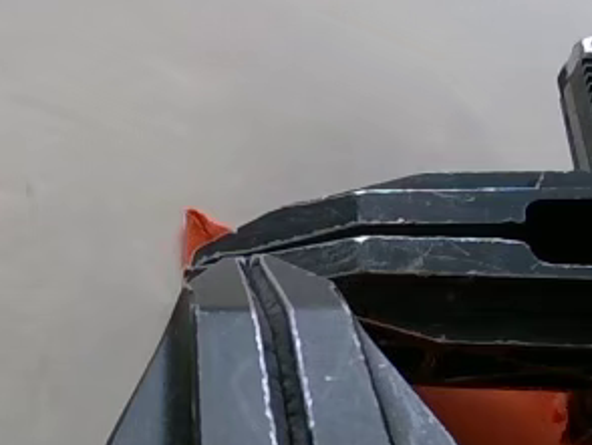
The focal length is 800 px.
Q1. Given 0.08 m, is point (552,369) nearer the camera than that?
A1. No.

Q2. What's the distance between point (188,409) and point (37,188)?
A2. 82 mm.

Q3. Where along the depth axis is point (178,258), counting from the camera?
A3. 141 mm.

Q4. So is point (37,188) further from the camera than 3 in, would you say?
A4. Yes.

